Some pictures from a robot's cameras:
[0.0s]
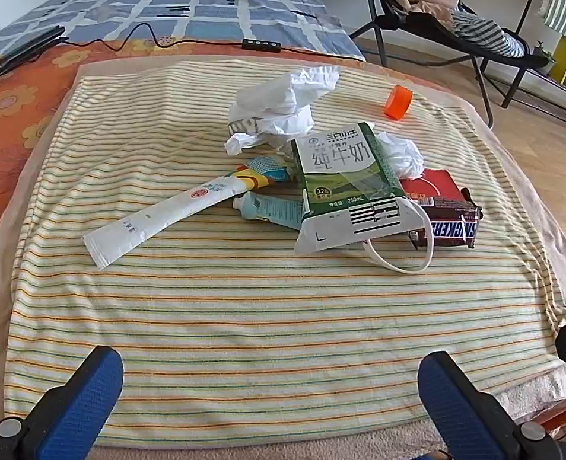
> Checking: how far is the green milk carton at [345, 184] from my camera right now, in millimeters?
Somewhere near 288 mm.
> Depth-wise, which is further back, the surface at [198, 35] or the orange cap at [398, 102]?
The surface at [198, 35] is the more distant one.
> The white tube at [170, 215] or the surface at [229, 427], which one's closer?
The nearer one is the surface at [229, 427].
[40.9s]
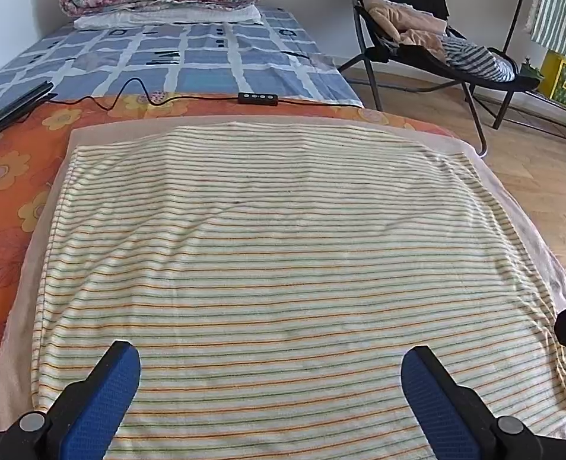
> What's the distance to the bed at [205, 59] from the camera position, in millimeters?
Roughly 823 mm from the viewpoint.
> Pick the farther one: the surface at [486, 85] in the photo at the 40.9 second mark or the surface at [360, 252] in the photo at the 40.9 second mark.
Looks like the surface at [486, 85] in the photo at the 40.9 second mark.
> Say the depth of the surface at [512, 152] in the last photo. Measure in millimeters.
Close to 1463 mm.
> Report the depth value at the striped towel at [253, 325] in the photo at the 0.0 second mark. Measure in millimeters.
Its depth is about 249 mm.
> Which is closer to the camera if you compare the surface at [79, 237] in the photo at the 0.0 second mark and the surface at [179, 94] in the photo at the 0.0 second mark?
The surface at [79, 237] in the photo at the 0.0 second mark, by the look of it.
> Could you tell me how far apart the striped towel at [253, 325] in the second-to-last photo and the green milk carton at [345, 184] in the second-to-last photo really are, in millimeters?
About 131 mm.
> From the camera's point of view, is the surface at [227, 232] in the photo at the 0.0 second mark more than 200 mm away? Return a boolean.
true
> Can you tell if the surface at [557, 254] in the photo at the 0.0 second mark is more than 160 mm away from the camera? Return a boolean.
true
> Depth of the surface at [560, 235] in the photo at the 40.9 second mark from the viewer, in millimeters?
I'd say 1067 mm.
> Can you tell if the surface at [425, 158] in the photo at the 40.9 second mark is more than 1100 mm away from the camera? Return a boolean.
false
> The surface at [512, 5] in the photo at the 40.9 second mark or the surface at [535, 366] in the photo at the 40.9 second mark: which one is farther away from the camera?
The surface at [512, 5] in the photo at the 40.9 second mark is deeper.
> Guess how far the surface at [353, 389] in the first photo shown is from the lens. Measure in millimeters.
About 230 mm.
